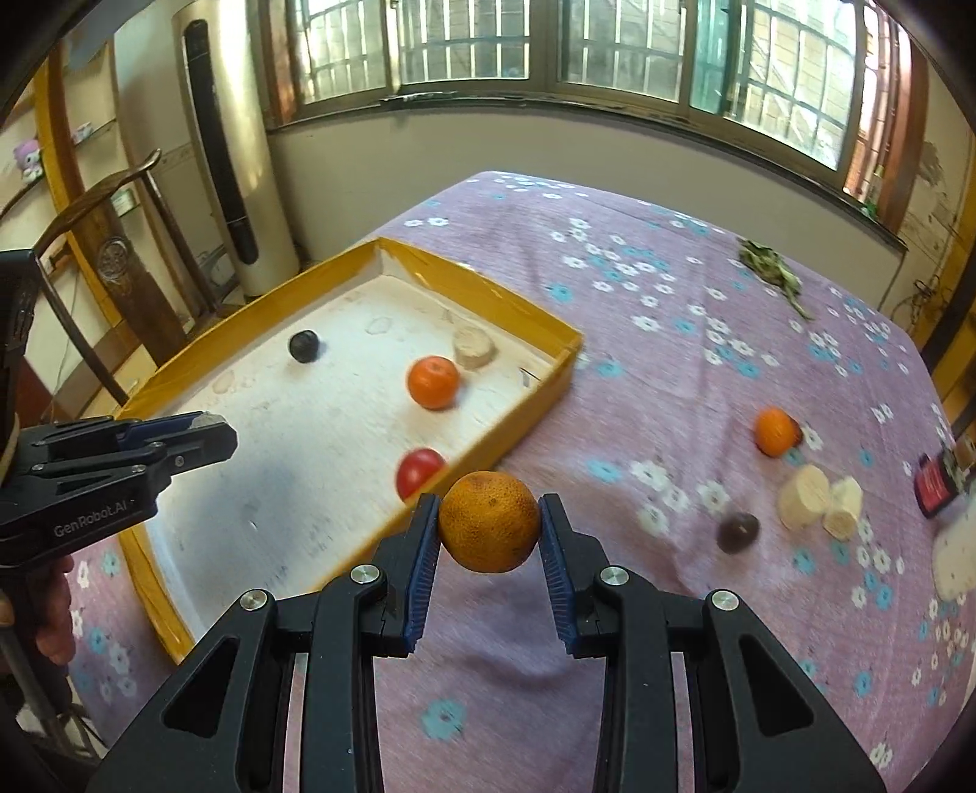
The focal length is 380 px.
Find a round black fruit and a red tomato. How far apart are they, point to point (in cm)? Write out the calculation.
Round black fruit: at (304, 346), depth ≈ 26.9 cm
Red tomato: at (417, 471), depth ≈ 19.4 cm
Offset across the image ≈ 13.4 cm
Depth offset = 26.9 − 19.4 = 7.5 cm
Straight-line distance = √(offset across the image² + depth offset²) = √(13.4² + 7.5²) = 15.4 cm
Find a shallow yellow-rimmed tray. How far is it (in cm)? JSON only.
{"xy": [512, 427], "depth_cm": 21.5}
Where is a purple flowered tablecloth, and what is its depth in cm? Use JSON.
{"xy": [640, 366], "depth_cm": 27.8}
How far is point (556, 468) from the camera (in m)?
0.221
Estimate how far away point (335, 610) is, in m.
0.064
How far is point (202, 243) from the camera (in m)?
1.433
